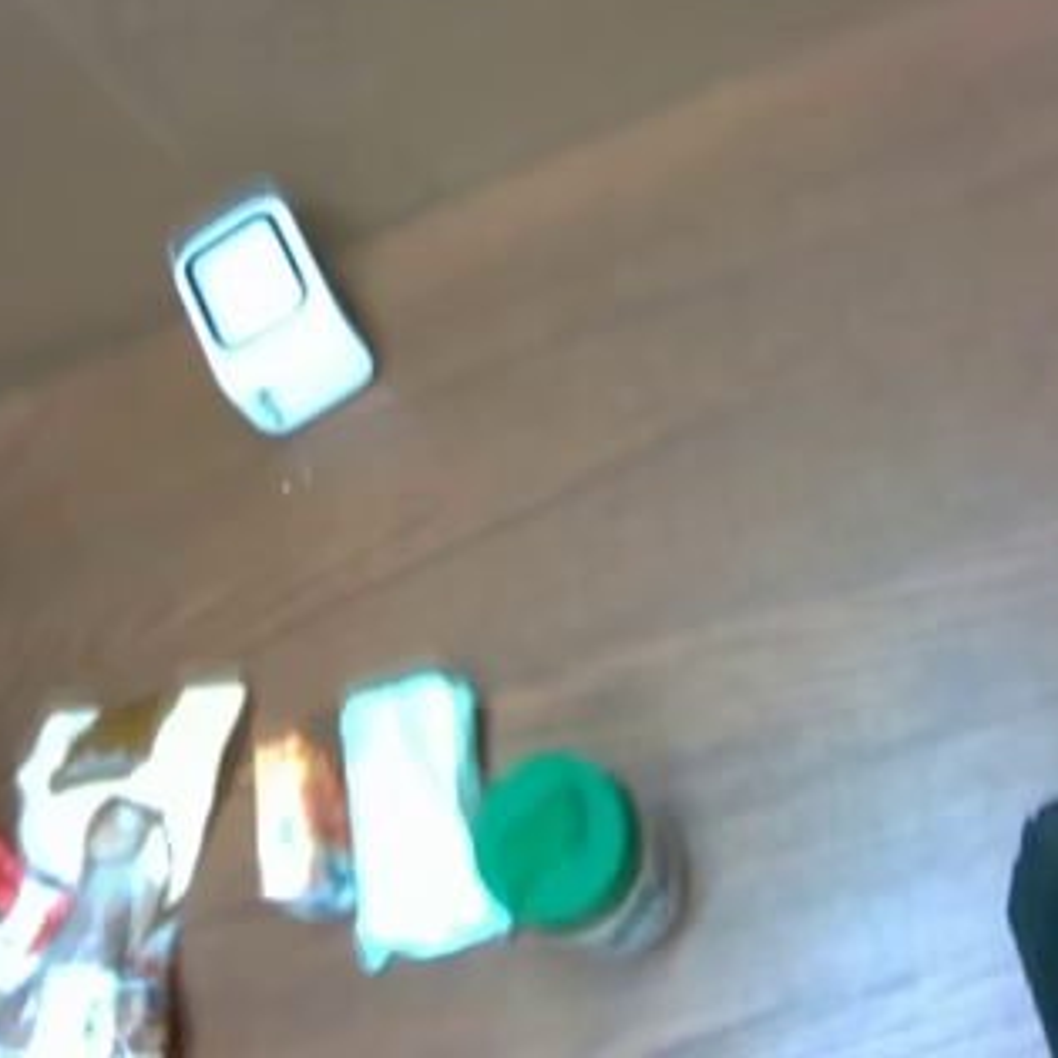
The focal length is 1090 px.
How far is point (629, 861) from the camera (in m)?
0.41
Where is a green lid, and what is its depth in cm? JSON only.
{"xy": [555, 811], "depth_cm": 42.7}
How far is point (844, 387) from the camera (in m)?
0.56
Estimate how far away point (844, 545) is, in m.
0.52
